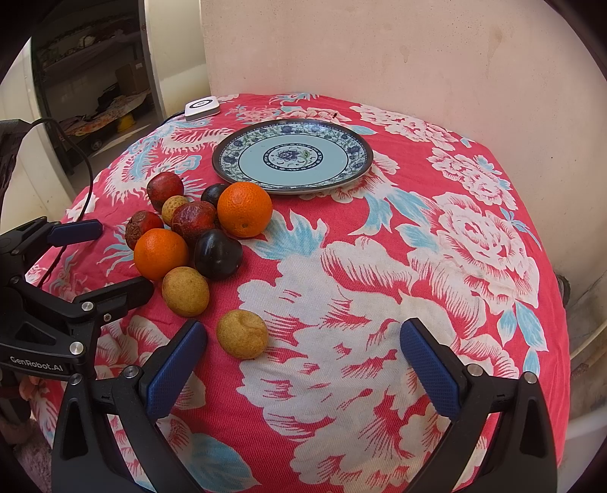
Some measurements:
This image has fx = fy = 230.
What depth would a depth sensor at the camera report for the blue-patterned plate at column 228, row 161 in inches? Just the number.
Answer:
7.7
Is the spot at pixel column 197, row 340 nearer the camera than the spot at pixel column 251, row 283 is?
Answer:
yes
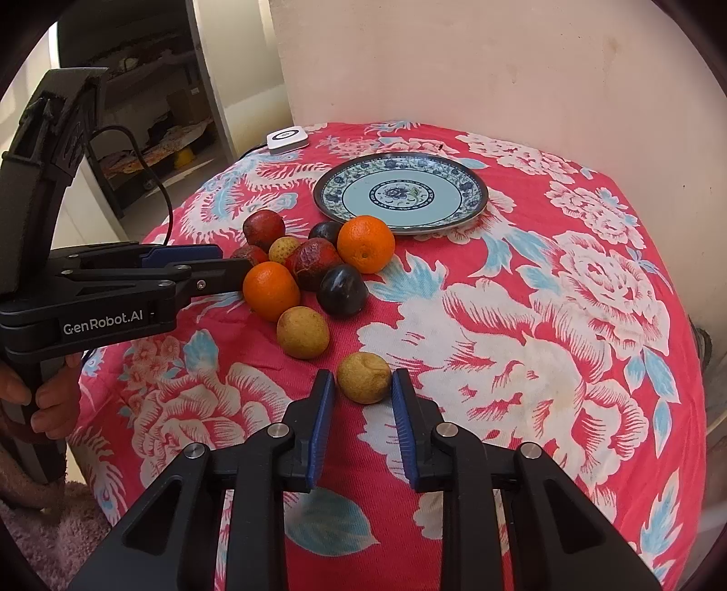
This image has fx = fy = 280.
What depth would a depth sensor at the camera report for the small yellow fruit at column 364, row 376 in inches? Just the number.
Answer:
4.5
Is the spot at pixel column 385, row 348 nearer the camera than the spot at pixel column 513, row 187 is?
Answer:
yes
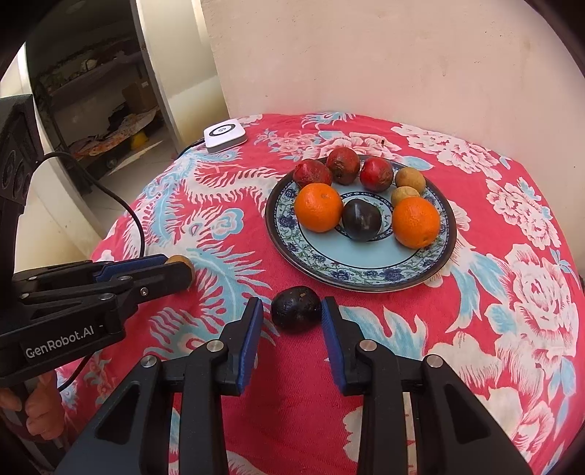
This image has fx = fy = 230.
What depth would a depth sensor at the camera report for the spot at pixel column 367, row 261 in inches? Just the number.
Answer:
5.6
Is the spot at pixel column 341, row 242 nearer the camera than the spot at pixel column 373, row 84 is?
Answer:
yes
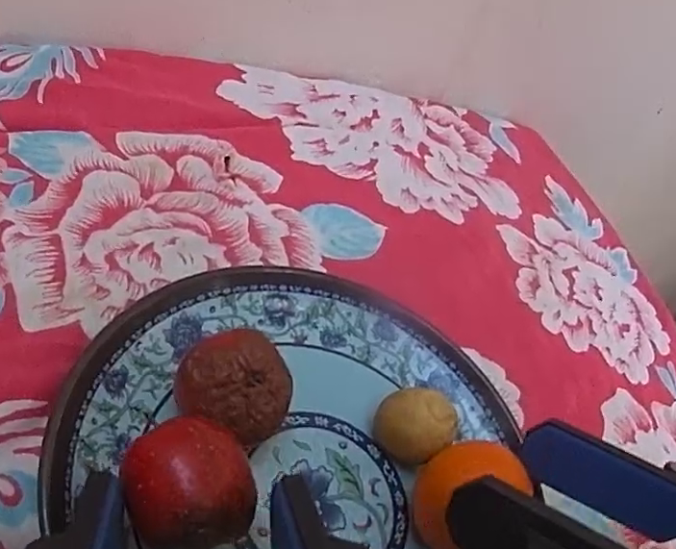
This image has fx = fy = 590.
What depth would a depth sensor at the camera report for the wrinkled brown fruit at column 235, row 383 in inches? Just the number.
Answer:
5.4
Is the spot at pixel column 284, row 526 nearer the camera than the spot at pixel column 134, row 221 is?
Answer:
yes
